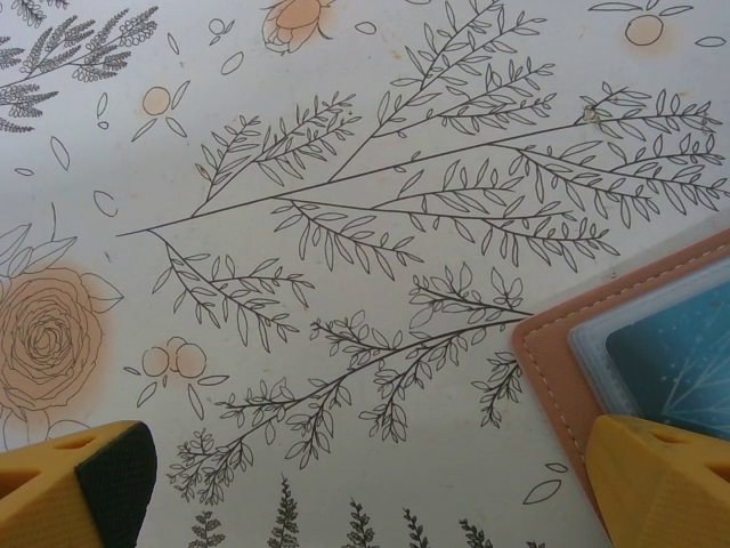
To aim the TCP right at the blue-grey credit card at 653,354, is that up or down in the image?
Up
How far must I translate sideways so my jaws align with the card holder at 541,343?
Right by 4cm
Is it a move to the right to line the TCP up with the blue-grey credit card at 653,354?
Yes
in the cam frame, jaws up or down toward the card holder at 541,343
Up
